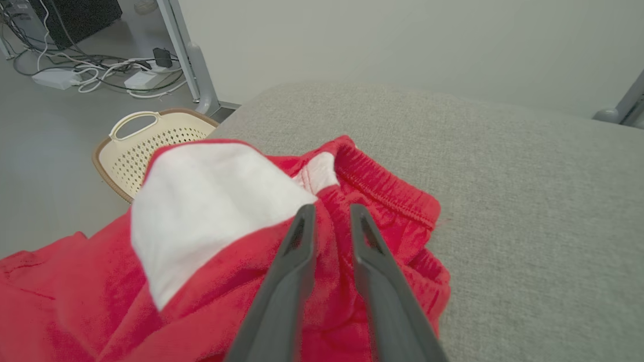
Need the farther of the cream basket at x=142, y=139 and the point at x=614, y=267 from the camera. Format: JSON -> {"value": "cream basket at x=142, y=139"}
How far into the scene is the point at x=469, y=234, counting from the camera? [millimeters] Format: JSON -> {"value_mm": 167}
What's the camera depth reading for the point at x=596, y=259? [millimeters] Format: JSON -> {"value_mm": 148}
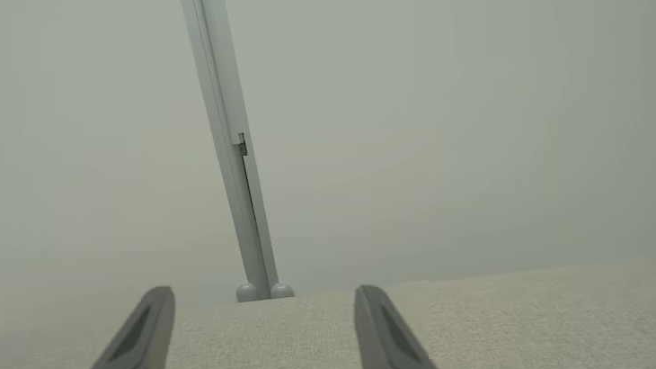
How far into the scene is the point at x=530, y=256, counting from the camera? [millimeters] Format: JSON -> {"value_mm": 725}
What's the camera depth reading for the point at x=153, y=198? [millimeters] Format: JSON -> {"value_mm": 720}
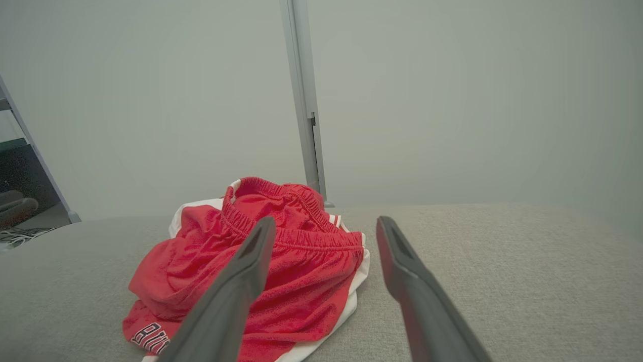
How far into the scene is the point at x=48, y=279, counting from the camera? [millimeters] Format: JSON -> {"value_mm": 312}
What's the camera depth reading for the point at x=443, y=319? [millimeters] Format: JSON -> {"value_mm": 60}
